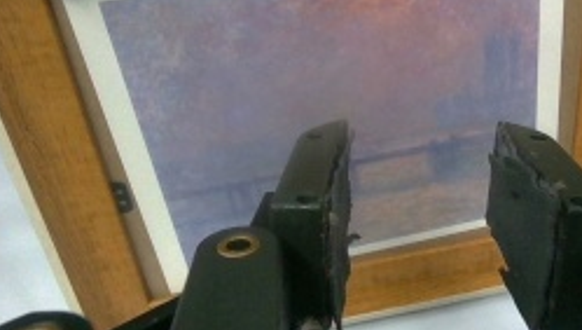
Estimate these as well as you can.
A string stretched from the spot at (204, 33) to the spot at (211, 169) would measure 5.1 cm.
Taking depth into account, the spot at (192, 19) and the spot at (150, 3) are 1.3 cm apart.
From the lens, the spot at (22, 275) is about 28.4 cm away.
